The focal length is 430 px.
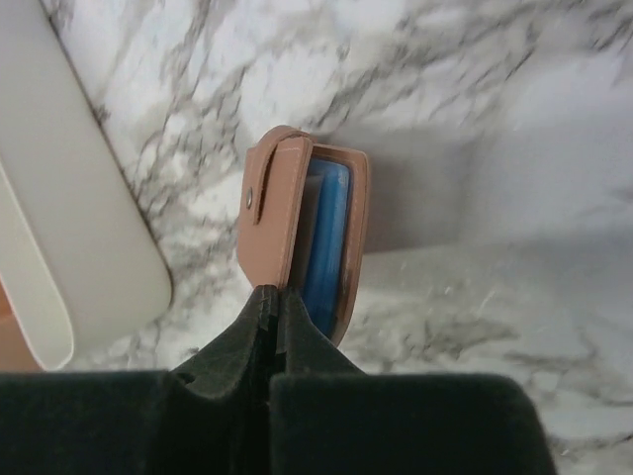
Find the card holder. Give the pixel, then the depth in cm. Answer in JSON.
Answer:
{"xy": [275, 213], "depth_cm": 15.6}

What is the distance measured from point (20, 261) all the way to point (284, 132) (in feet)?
0.937

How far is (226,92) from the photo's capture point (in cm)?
24.0

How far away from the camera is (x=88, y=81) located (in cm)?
32.6

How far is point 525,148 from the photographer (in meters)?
0.158

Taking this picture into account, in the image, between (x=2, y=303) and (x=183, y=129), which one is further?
(x=2, y=303)

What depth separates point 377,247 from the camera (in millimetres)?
205

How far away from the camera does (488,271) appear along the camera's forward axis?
0.578 feet

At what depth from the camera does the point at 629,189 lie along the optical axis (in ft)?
0.468

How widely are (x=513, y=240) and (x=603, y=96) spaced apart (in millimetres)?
56

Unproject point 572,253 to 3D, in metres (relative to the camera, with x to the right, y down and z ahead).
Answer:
(0.091, 0.006, 0.157)

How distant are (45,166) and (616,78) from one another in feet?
1.025

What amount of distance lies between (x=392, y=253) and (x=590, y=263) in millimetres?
77

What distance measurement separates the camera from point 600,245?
15.1cm

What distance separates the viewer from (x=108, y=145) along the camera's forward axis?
0.329m

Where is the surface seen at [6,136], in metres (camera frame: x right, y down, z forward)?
(-0.205, -0.067, 0.271)

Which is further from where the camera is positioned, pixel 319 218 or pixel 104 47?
pixel 104 47

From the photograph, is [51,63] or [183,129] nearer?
[183,129]
